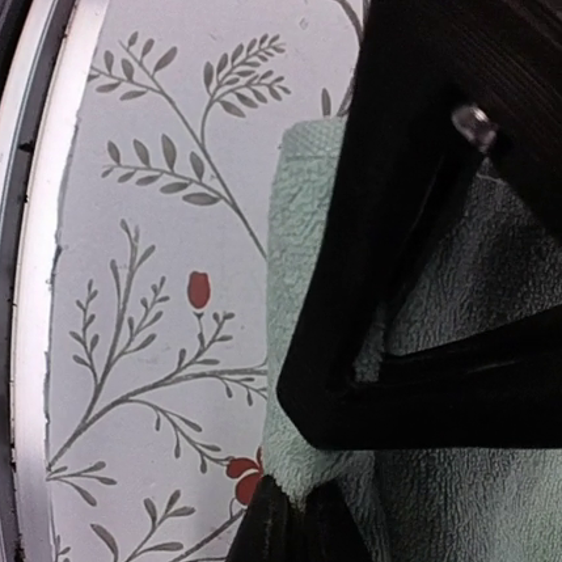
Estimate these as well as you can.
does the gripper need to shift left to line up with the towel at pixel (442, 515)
no
